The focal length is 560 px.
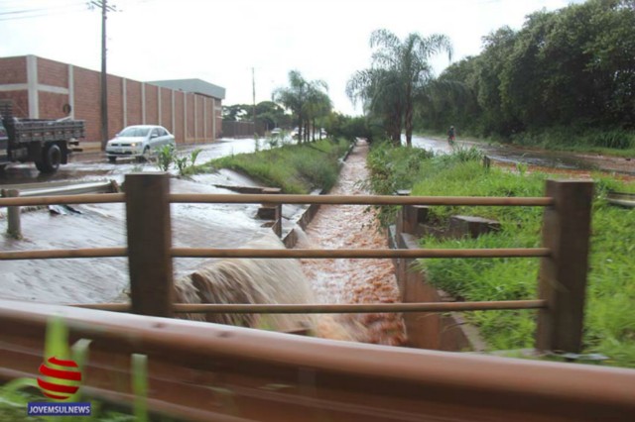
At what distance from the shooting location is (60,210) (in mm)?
7086

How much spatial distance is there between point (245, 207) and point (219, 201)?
28.1ft

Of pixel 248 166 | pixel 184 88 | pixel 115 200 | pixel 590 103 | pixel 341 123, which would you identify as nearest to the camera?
pixel 115 200

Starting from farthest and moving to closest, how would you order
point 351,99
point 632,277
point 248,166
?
point 351,99
point 248,166
point 632,277

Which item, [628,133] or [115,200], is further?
[628,133]

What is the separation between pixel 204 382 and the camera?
1.90 metres

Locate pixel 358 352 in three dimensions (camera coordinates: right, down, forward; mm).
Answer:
(121, 416, 1639)

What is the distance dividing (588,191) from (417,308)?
1.08m

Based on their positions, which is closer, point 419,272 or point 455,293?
point 455,293

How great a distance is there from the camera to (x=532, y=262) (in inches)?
194

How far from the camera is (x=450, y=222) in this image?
661 cm

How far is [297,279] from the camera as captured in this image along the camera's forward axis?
696cm

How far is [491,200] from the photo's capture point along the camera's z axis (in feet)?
9.85

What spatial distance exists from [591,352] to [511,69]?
126 ft

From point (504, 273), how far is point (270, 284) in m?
2.66

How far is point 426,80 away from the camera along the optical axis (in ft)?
79.7

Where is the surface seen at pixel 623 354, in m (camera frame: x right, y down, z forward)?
(1.63, 0.76, 2.97)

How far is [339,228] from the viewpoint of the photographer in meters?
14.4

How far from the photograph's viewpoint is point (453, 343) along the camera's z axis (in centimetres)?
430

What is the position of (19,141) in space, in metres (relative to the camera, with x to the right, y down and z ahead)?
(-7.79, -1.83, 14.53)

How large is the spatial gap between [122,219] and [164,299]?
5.05 metres

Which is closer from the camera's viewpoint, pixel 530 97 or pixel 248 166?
pixel 248 166

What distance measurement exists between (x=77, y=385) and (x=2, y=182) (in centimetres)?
1392
